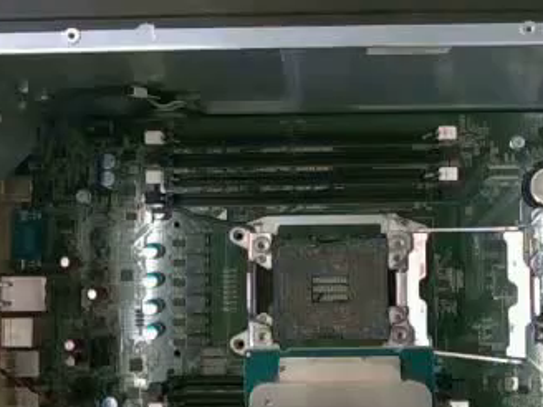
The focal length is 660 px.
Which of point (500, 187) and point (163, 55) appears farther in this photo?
point (500, 187)

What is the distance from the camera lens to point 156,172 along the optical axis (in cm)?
33.1

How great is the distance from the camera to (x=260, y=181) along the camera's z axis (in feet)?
1.131

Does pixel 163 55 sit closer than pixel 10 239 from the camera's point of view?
Yes

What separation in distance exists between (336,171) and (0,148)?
16.0cm

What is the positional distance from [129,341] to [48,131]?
12.0 cm

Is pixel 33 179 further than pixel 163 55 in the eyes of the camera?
Yes

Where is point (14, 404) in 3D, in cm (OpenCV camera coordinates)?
(-12.7, 10.0, 33.3)

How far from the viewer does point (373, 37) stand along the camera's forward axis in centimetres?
19.6

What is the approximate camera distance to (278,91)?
31.9cm

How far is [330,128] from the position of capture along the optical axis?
1.127ft

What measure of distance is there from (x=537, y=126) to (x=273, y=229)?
0.148 metres

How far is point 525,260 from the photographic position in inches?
11.44

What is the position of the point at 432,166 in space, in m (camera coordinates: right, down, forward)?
(0.083, -0.019, 0.335)

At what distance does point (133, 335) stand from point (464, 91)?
20.7 cm

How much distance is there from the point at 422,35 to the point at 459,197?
0.159 m

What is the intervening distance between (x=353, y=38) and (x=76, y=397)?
0.798 ft

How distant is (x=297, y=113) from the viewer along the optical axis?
346 millimetres

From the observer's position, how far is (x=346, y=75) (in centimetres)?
27.4

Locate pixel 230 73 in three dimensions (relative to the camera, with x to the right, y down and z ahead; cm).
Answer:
(-1.7, -5.7, 28.6)

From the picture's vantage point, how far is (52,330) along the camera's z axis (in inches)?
13.53
